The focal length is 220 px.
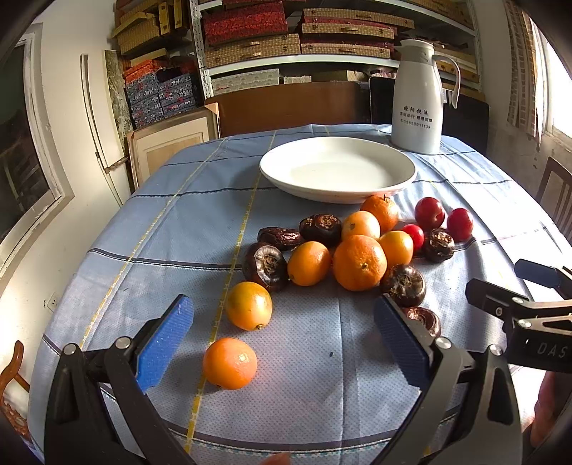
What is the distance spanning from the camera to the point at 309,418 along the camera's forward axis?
0.105m

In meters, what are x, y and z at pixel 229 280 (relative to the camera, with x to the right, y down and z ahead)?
(-0.052, 0.044, 0.208)

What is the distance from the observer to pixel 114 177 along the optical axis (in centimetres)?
106.5

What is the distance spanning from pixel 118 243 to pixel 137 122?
4.611 ft

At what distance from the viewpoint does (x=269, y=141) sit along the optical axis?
558mm

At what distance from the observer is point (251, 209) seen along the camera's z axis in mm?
301

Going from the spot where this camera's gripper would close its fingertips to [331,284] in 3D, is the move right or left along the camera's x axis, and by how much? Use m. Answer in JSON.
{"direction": "right", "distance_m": 0.044}

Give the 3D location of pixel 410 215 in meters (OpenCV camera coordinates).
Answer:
(0.169, -0.027, 0.256)

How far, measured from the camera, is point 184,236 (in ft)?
0.890

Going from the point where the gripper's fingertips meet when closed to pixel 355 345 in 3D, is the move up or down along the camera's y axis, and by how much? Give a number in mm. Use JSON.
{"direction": "down", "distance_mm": 47}

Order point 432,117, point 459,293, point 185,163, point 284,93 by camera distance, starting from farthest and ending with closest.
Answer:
1. point 284,93
2. point 185,163
3. point 432,117
4. point 459,293

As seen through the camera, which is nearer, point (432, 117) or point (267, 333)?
point (267, 333)

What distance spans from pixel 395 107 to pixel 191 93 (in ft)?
3.931

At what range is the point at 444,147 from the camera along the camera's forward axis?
0.467 meters

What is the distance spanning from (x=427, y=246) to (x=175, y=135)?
1.338 m

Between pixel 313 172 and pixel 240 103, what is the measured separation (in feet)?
3.283

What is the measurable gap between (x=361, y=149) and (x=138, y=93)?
4.938 ft

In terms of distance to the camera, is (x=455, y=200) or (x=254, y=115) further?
(x=254, y=115)

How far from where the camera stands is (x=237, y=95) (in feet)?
3.433

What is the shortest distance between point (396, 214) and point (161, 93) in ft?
4.990

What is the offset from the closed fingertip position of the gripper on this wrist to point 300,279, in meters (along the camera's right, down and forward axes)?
(0.015, 0.001, 0.048)

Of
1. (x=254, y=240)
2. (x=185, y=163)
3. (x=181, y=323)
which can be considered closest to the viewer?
(x=181, y=323)

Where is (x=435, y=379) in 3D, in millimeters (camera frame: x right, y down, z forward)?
(47, 45, 45)

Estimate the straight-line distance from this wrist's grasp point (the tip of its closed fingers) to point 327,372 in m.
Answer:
0.069

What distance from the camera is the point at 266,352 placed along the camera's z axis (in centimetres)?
14.9

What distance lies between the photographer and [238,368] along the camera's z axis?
117 millimetres

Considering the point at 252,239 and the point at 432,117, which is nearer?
the point at 252,239
